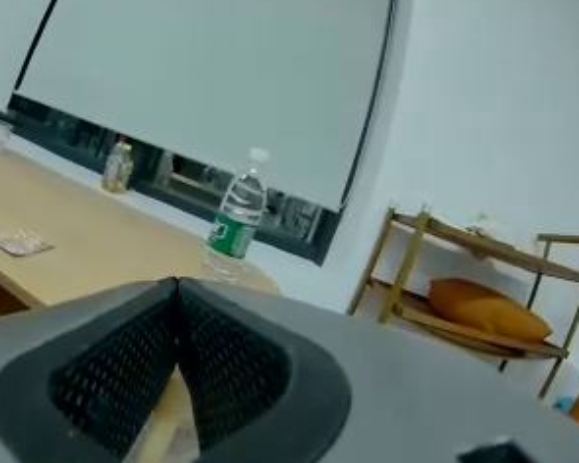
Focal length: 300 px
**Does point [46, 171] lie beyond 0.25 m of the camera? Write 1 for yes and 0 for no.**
1

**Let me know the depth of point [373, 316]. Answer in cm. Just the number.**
106.1

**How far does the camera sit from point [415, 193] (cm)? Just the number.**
102.8

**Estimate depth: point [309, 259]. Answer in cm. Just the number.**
135.3

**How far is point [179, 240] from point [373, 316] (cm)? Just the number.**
71.0

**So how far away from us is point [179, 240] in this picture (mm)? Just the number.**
652

